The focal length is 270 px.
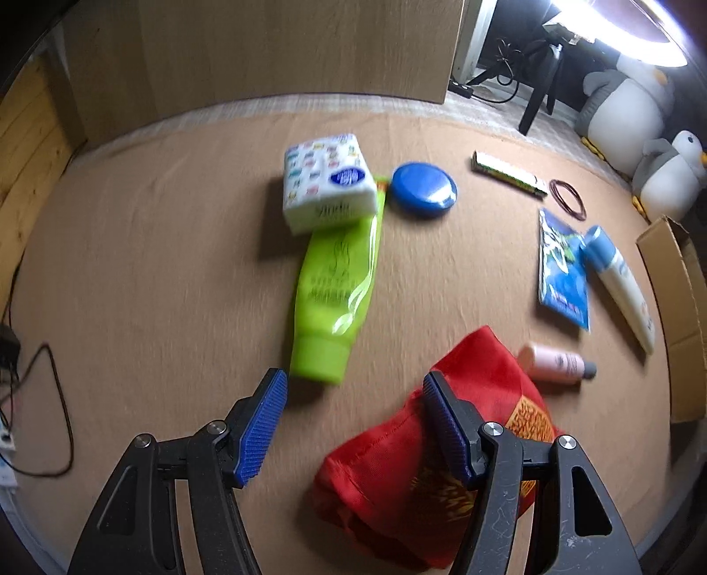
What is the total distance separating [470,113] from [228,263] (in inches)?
13.02

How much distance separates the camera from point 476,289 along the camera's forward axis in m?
0.169

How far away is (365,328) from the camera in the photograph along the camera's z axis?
0.513ft

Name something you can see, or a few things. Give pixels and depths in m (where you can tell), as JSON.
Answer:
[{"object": "red pouch", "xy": [424, 469], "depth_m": 0.087}, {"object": "blue packet", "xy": [562, 270], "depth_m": 0.172}, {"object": "small pink bottle", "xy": [558, 363], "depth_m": 0.133}, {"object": "blue round lid", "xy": [424, 189], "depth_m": 0.182}, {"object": "blue cap", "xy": [602, 249]}, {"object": "tissue pack", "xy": [327, 182], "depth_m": 0.145}]

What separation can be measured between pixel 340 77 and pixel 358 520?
0.385 metres

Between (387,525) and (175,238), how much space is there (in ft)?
0.732

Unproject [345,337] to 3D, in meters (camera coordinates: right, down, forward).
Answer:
(-0.005, 0.017, 0.133)

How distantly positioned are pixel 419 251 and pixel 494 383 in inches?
3.89

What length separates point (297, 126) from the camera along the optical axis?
0.734 feet

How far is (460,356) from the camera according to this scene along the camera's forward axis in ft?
0.432

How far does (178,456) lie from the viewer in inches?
2.39

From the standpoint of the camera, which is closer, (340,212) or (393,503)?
(393,503)

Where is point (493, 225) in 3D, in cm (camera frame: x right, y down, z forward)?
(11.0, -6.0, 19.0)

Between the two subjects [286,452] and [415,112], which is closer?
[286,452]

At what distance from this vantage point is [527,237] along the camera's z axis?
18.9 centimetres

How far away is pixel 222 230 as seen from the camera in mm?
176

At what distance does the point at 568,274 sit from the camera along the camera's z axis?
172 millimetres

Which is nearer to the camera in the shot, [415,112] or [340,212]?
[340,212]
